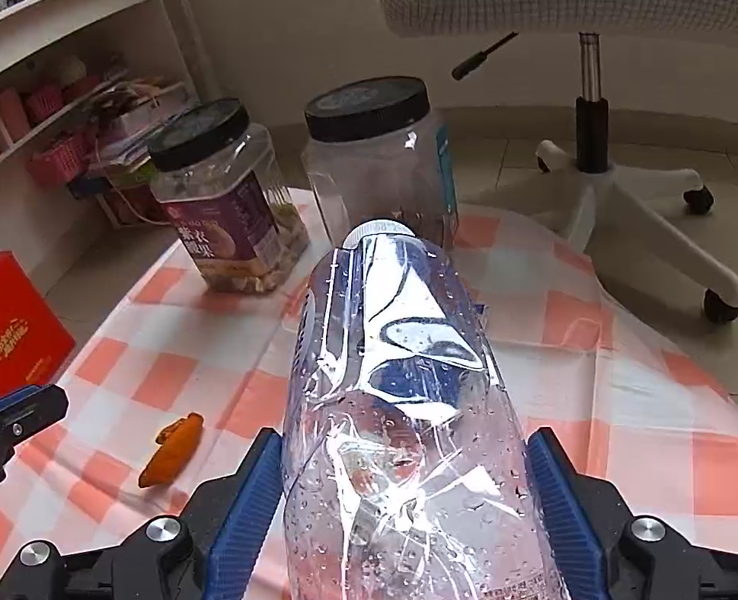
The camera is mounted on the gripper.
Point 387,292 is how far from point 365,84, in m?

0.286

From this vantage point, how far off is point 387,292, in m?

0.124

What's the camera depth reading for point 713,58, in m?

0.778

